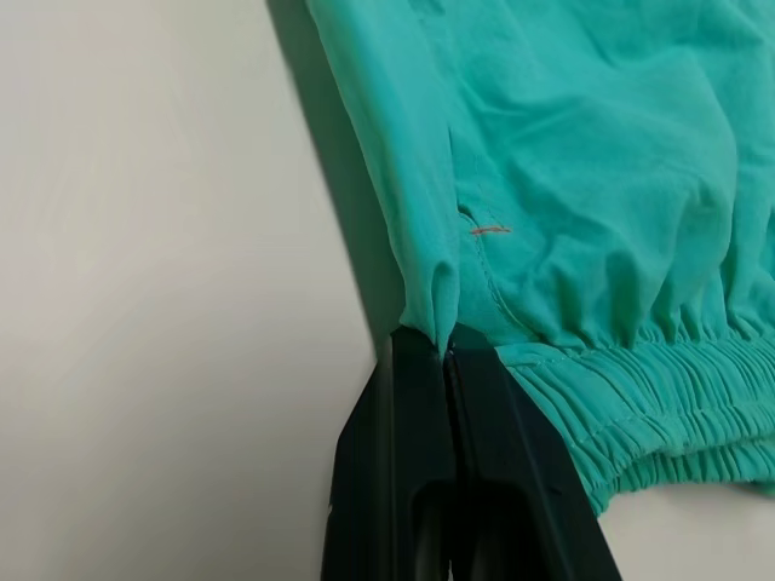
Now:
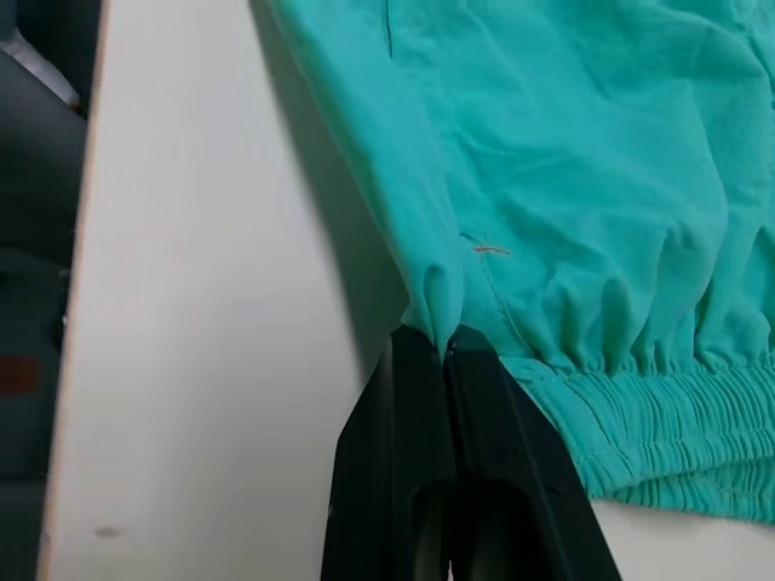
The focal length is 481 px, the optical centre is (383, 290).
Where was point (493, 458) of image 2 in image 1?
on the gripper
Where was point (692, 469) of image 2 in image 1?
moved
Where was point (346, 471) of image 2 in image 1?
on the gripper
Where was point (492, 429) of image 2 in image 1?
on the gripper
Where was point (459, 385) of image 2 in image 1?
on the gripper
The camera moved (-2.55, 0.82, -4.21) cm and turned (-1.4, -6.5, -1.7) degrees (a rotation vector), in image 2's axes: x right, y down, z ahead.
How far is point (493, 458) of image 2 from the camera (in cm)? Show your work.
Match in image 1: it moves with the camera, so can't triangulate
Depth by eye ≈ 6.0 cm
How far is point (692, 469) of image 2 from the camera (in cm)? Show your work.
Match in image 1: it moved, so can't triangulate
Depth by eye ≈ 10.4 cm
